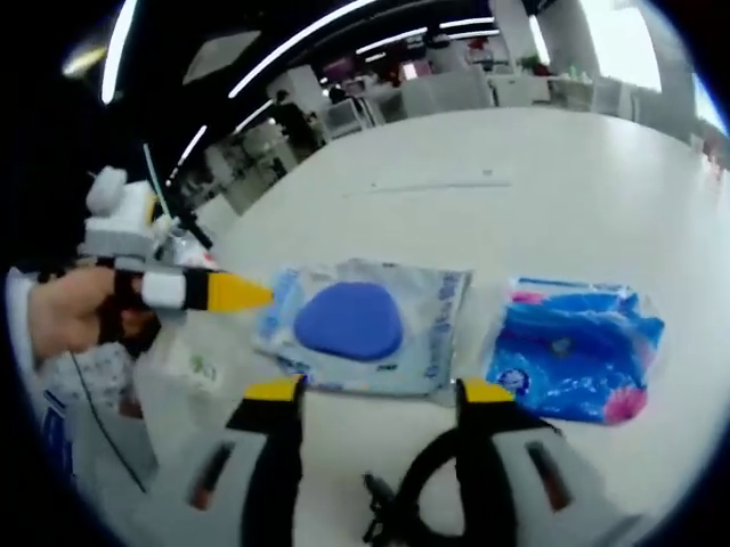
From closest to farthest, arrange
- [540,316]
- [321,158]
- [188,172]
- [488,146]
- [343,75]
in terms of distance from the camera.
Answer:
[540,316] → [488,146] → [321,158] → [343,75] → [188,172]

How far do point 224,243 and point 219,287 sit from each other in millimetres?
507

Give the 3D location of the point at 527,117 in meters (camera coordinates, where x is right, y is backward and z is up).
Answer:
(0.428, -0.458, 0.447)

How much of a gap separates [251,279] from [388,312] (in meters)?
0.26

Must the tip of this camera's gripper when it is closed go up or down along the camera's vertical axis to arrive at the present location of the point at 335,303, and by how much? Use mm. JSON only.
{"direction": "up", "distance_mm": 30}

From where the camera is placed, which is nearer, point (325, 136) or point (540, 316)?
point (540, 316)

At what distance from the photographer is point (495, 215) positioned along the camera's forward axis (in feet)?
0.80

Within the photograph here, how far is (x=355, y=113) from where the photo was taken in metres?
2.27

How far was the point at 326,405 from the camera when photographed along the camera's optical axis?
16.8 centimetres

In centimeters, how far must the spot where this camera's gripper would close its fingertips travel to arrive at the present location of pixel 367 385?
4.6

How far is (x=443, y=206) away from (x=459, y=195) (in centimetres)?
3.3

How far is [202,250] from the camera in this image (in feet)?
0.91

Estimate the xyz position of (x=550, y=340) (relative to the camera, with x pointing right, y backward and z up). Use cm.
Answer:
(10.9, -11.6, -4.0)

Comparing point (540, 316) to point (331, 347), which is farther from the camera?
point (331, 347)

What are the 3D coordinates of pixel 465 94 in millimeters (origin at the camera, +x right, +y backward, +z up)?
(424, -817, 857)

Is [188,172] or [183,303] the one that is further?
[188,172]

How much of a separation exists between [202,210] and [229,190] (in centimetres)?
357.5

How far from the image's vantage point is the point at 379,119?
147.1 centimetres

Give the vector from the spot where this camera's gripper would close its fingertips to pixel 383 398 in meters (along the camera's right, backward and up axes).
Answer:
(-0.005, -0.030, -0.034)

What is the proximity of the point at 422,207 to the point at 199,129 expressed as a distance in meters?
6.03

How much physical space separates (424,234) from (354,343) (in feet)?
0.49

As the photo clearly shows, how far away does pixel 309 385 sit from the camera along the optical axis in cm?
18.5

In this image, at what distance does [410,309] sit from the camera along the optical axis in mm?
191

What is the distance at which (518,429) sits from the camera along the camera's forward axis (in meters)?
0.06

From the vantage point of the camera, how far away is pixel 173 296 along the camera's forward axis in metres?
0.14

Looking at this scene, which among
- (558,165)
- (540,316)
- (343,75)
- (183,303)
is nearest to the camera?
(540,316)

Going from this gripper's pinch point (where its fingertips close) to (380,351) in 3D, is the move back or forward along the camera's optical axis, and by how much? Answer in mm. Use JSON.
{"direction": "forward", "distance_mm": 47}
